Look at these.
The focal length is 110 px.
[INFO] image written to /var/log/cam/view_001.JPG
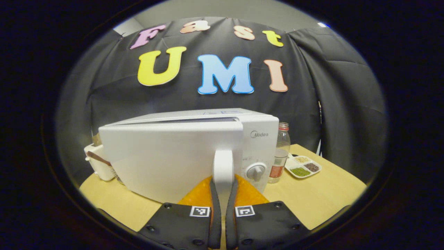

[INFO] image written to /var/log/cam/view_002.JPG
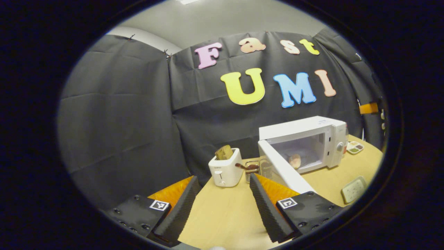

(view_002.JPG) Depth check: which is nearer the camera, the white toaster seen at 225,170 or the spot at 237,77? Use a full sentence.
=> Of the two, the white toaster seen at 225,170 and the spot at 237,77, the one nearest the camera is the white toaster seen at 225,170.
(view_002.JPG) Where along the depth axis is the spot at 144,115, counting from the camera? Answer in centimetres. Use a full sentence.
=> The camera sees the spot at 144,115 at a depth of 65.2 cm.
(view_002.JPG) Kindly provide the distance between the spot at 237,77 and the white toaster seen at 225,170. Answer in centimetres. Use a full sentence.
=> Between the spot at 237,77 and the white toaster seen at 225,170, the distance is 77.9 cm.
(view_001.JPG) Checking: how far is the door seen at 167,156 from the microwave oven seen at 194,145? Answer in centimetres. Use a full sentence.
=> The door seen at 167,156 and the microwave oven seen at 194,145 are 5.3 cm apart.
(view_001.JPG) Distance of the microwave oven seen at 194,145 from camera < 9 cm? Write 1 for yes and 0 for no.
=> 0
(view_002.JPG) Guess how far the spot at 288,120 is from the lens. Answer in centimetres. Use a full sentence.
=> The spot at 288,120 appears at a camera distance of 76.0 cm.
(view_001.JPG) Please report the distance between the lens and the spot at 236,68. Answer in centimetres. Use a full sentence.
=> Relative to the camera, the spot at 236,68 sits at a depth of 62.4 cm.
